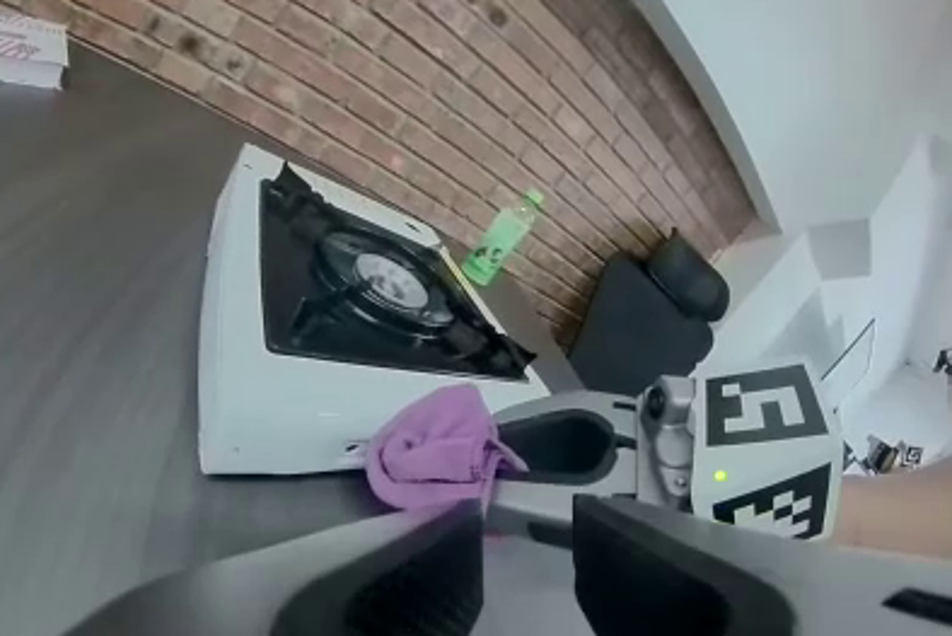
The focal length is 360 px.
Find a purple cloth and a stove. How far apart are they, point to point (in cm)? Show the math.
Purple cloth: at (436, 453), depth ≈ 17.1 cm
Stove: at (339, 313), depth ≈ 21.2 cm
Difference across the image ≈ 10.0 cm
Depth difference = 21.2 − 17.1 = 4.1 cm
Total distance = √(difference across the image² + depth difference²) = √(10.0² + 4.1²) = 10.8 cm
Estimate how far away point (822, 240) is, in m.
1.068
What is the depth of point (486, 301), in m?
0.678
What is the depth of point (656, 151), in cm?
90.4
